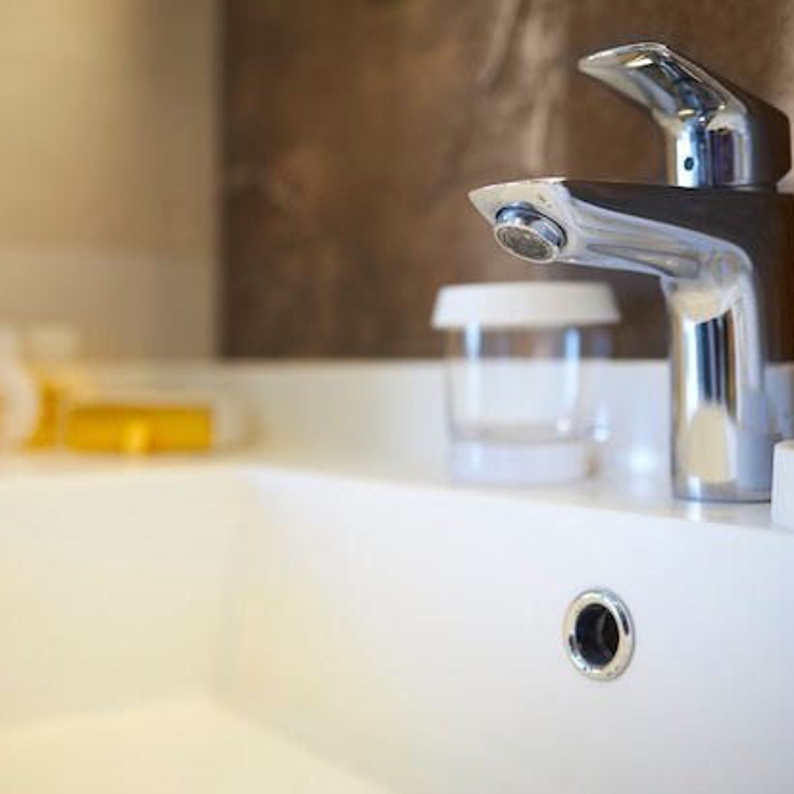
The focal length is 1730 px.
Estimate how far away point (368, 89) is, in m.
0.95
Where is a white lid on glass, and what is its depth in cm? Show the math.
Position in the image: (525, 304)
Endpoints: (435, 306), (614, 302)
Size in pixels = sqrt((614 - 435)^2 + (306 - 302)^2) = 179 px
True size: about 7.8 cm
Depth = focal length * true size / size in pixels = 1730 * 7.8 / 179 = 75.4 cm
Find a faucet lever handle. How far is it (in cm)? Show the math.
Position in the image: (698, 116)
Endpoints: (602, 50), (785, 173)
Size in pixels = sqrt((785 - 602)^2 + (173 - 50)^2) = 220 px
True size: about 8.4 cm
Depth = focal length * true size / size in pixels = 1730 * 8.4 / 220 = 66.1 cm
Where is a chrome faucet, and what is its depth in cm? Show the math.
Position in the image: (693, 262)
Endpoints: (623, 47), (762, 500)
Size in pixels = sqrt((762 - 623)^2 + (500 - 47)^2) = 474 px
True size: about 18.2 cm
Depth = focal length * true size / size in pixels = 1730 * 18.2 / 474 = 66.4 cm
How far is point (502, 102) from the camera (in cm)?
85.4
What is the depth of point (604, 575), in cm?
64.6
